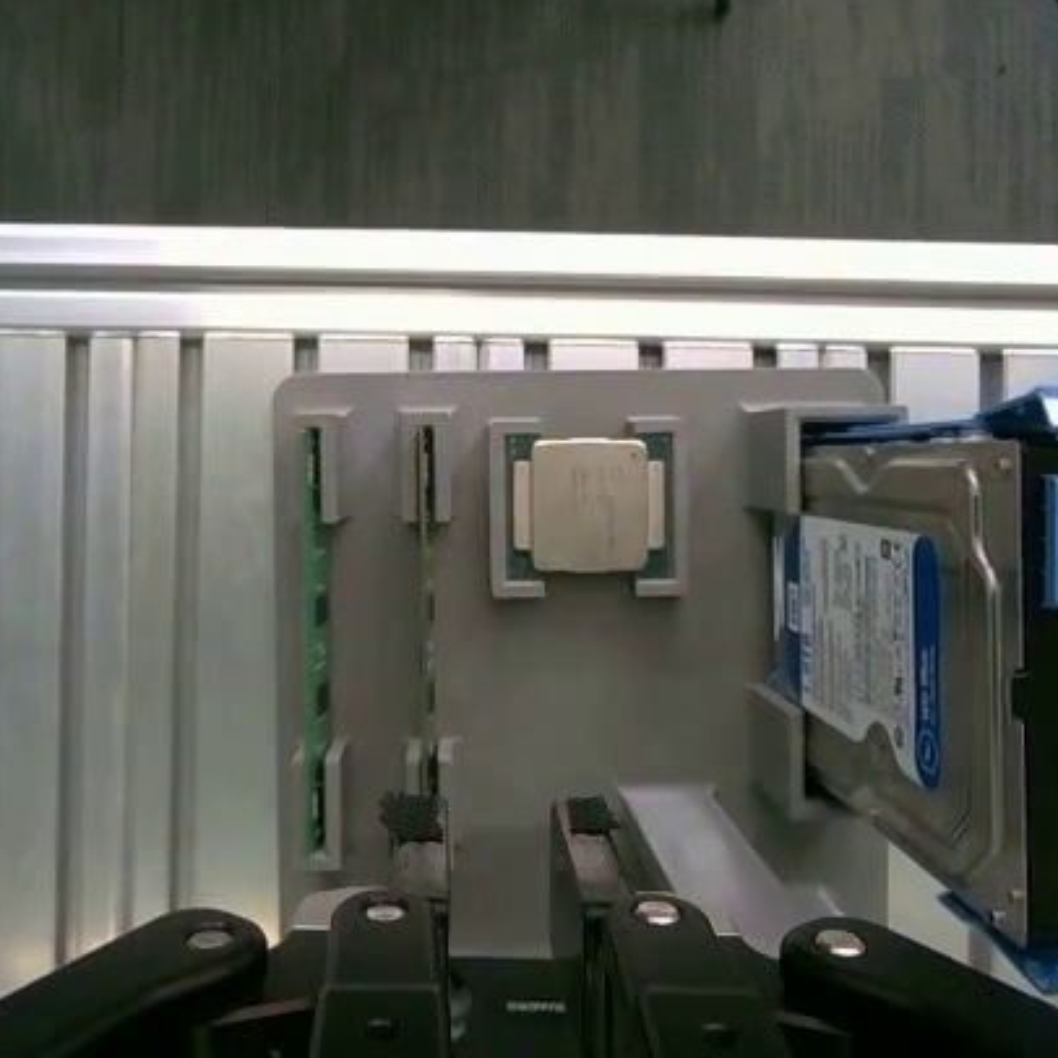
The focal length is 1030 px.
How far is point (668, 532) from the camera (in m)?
0.339
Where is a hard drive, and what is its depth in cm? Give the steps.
Position in the image: (957, 699)
Opposite edges: (949, 442), (959, 900)
Apparent size = sqrt((959 - 949)^2 + (900 - 442)^2) = 458 px
Actual size ≈ 10.2 cm
Distance = focal length * actual size / apparent size = 1030 * 10.2 / 458 = 22.9 cm
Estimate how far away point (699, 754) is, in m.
0.348
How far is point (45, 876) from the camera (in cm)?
35.1
